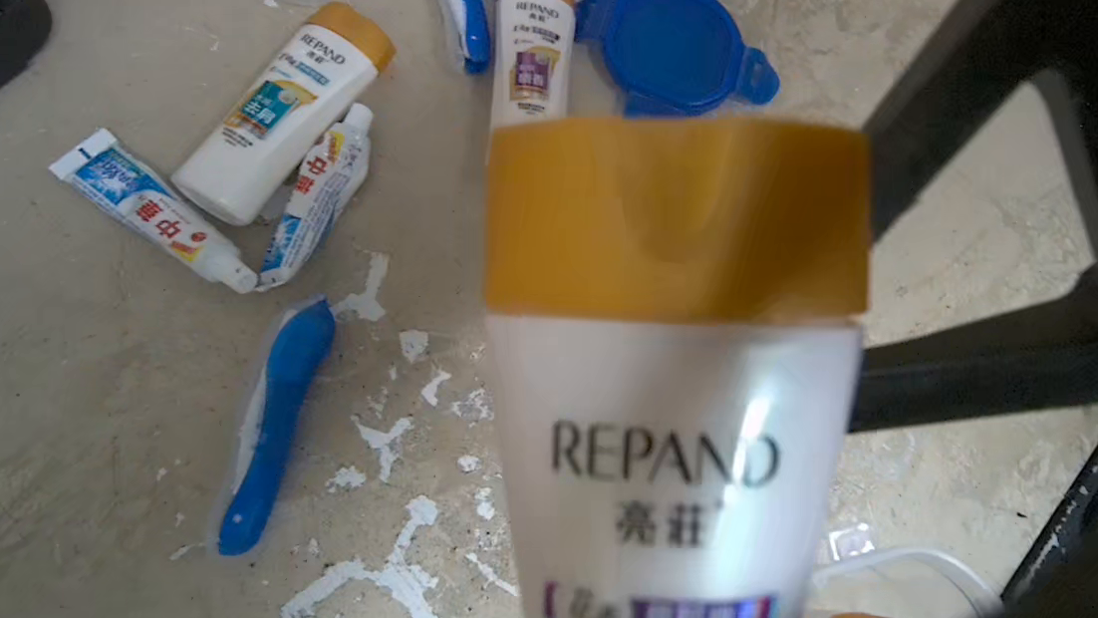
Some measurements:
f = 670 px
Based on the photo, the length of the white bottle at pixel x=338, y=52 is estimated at 4.7 inches.
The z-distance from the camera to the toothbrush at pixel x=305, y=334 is 11.6 inches.
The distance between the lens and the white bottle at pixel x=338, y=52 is 13.0 inches.
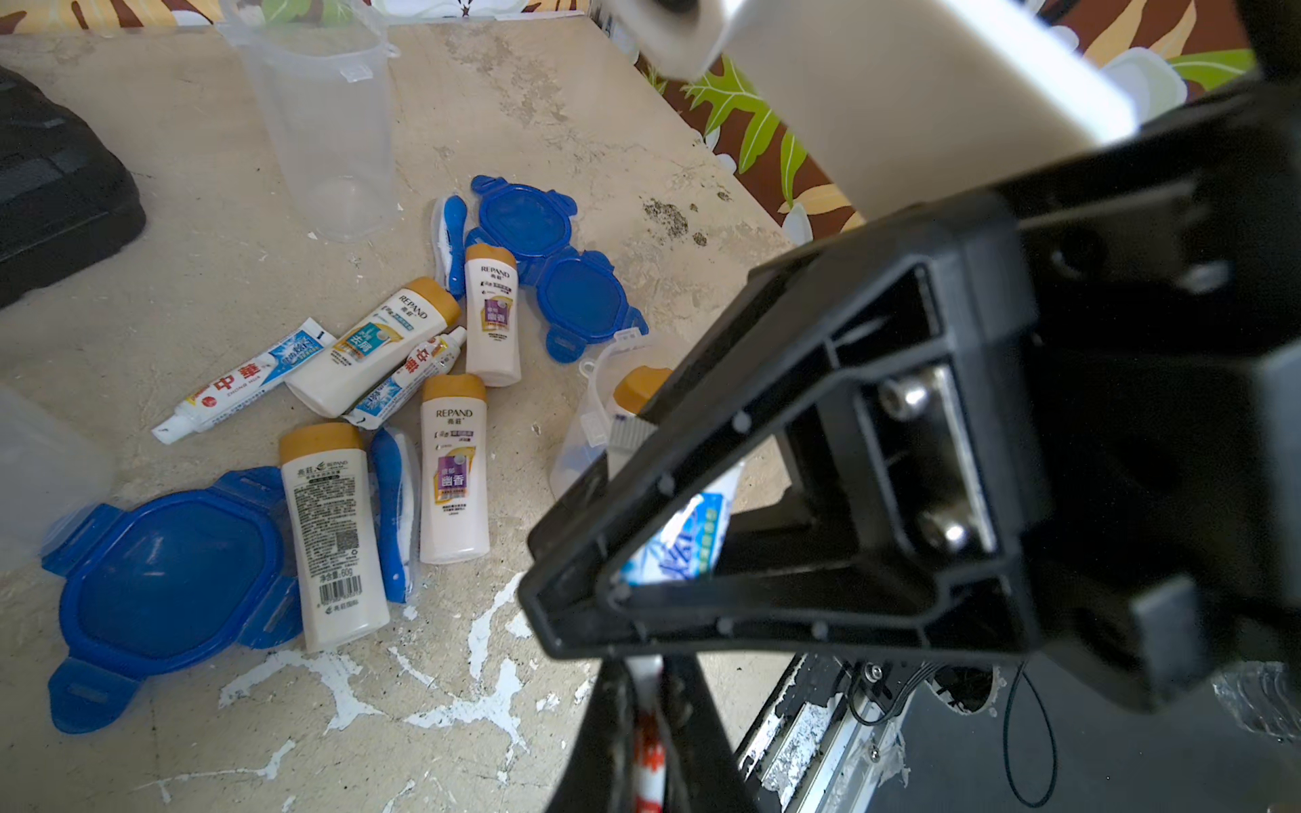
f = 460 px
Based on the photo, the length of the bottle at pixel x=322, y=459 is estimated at 4.7 inches.
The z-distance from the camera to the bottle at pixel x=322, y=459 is 10.6 inches.
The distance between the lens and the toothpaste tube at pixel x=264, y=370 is 11.4 inches.
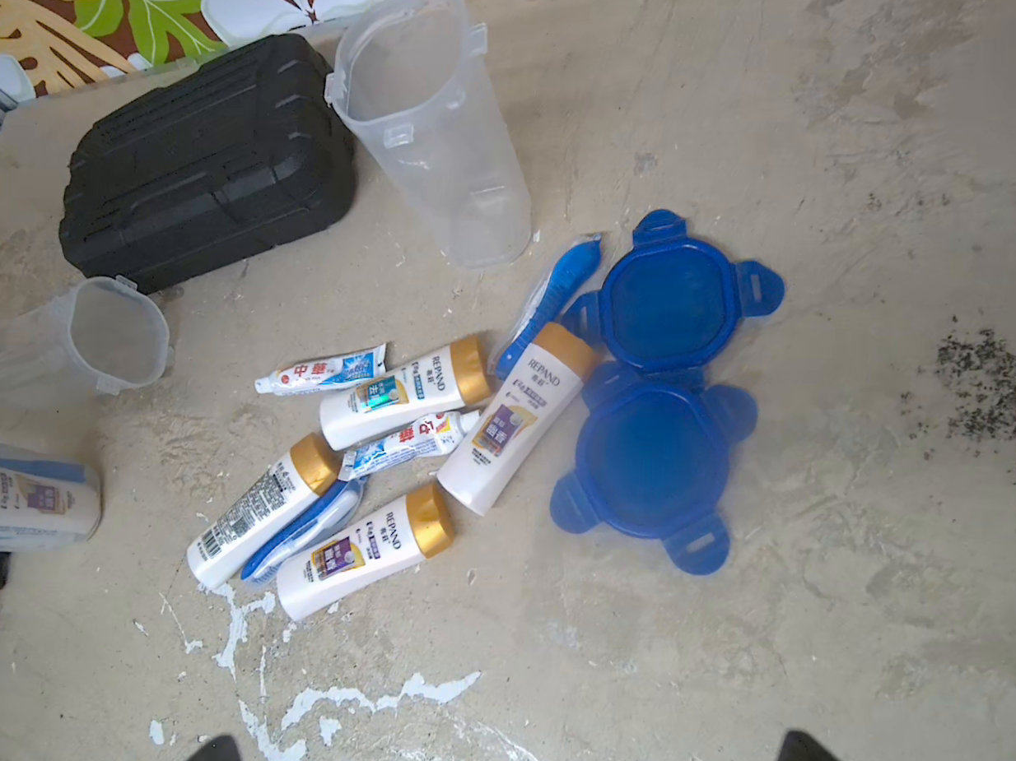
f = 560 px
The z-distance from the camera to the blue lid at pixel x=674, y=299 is 13.6 inches.
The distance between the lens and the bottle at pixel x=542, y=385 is 13.3 inches.
